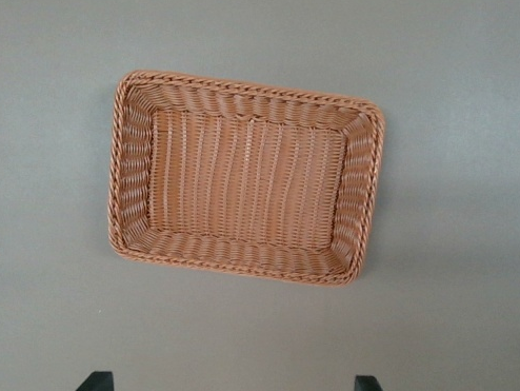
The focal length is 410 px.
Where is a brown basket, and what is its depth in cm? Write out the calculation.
Location: (241, 178)
Edges: (112, 160), (374, 196)
Size in the image = √((374 − 112)² + (196 − 160)²) = 264 px
True size ≈ 34.4 cm
Distance = focal length × true size / size in the image = 410 × 34.4 / 264 = 53.4 cm
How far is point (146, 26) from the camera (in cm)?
55.7
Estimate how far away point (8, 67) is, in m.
0.57
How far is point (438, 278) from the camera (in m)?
0.62
